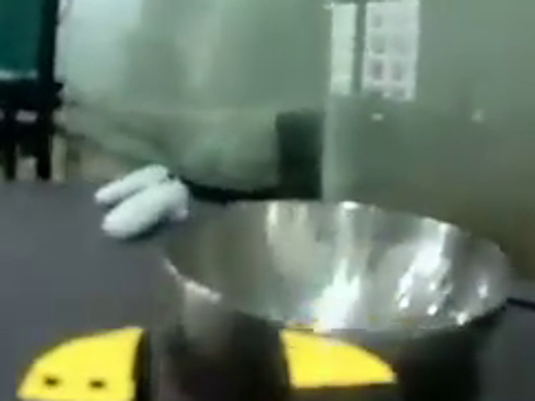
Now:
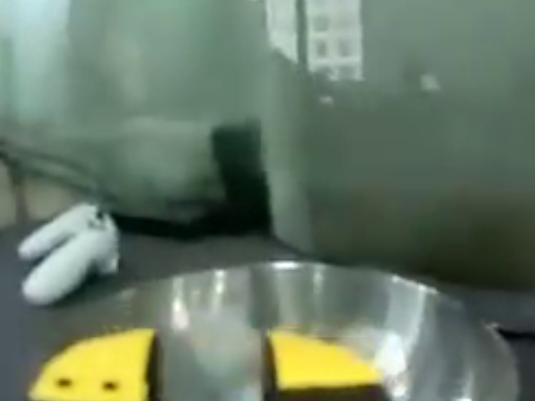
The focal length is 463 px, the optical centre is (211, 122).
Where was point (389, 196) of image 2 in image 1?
[428, 191]
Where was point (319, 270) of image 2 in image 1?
[372, 213]
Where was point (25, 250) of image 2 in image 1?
[101, 196]
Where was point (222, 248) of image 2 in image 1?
hidden
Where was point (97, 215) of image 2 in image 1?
[168, 175]
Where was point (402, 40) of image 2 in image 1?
[453, 54]
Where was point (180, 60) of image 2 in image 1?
[253, 54]
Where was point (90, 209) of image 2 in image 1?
[162, 170]
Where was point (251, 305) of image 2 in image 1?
[313, 239]
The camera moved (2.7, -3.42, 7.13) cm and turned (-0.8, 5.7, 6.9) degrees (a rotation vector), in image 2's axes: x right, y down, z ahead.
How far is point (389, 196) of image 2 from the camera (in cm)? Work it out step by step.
Match in image 1: (428, 191)
Lens distortion: too large to triangulate
Estimated depth ≈ 49.5 cm
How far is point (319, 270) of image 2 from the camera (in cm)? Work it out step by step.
Match in image 1: (372, 213)
Lens distortion: too large to triangulate
Estimated depth ≈ 26.1 cm
